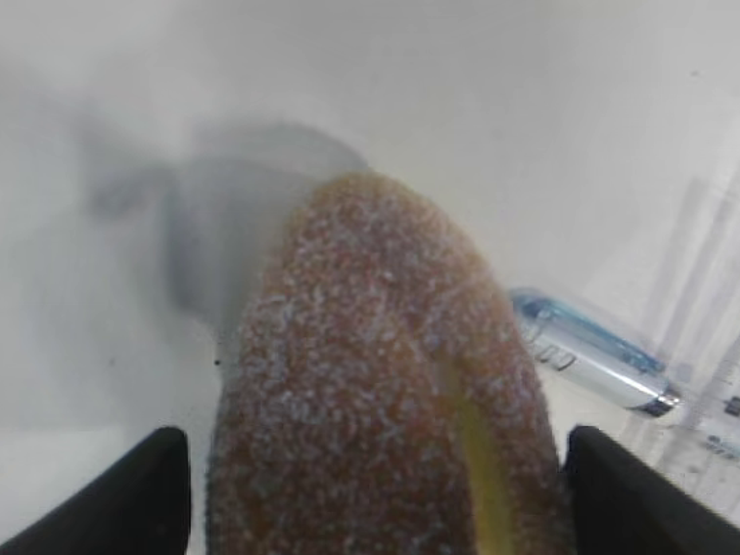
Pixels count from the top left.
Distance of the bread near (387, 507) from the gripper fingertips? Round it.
0.03m
